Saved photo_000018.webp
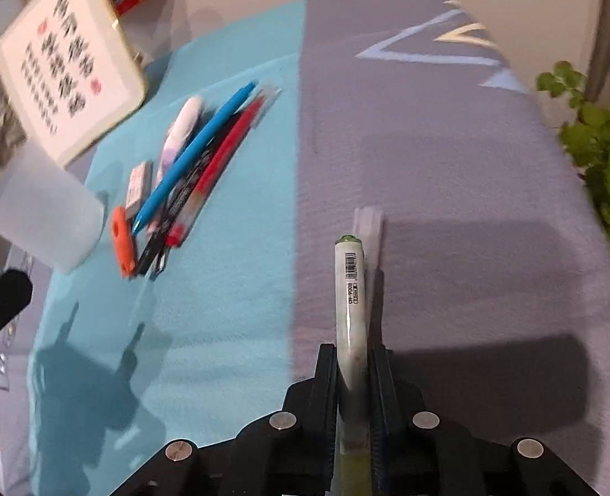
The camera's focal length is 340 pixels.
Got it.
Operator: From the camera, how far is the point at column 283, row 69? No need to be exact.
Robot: 0.26 m.
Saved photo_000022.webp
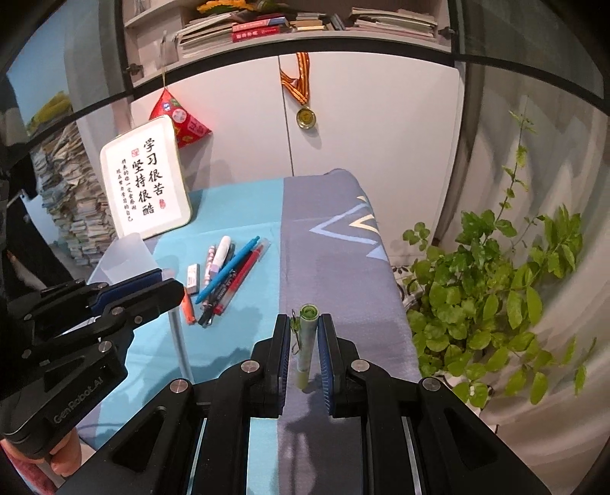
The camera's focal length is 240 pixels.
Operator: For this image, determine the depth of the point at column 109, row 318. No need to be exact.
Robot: 0.08 m.
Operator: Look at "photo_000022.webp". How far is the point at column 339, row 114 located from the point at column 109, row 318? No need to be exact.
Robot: 0.67 m.
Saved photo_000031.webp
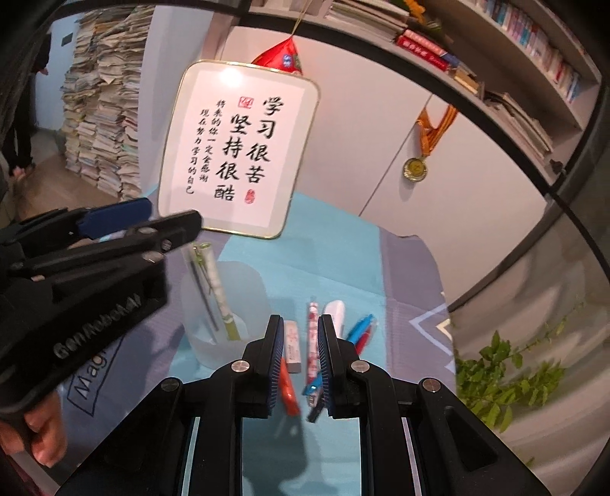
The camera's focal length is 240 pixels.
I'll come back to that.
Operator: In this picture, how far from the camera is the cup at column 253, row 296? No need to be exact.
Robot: 0.19 m.
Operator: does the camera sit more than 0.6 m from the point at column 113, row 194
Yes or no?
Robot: Yes.
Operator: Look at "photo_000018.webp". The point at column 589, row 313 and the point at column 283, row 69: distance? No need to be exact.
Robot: 0.28 m.
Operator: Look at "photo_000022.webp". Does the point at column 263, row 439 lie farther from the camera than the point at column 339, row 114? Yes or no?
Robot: No.
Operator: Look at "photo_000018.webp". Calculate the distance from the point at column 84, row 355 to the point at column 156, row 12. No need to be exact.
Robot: 0.64 m.
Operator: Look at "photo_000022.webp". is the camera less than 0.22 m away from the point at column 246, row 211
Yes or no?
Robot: No.
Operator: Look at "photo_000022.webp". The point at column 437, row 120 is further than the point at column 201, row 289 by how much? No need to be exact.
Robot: 0.21 m.
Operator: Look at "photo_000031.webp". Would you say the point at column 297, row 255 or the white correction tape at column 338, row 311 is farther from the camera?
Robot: The point at column 297, row 255.
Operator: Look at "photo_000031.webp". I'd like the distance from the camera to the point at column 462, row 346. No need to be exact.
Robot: 0.74 m.
